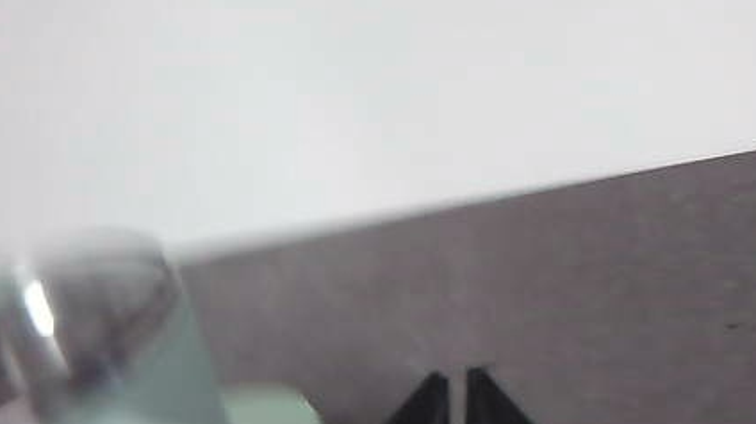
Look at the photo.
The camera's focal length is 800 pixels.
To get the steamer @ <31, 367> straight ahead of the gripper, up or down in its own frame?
down
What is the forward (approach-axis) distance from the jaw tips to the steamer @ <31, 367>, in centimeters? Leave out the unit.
15.7
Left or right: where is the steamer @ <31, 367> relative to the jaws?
left
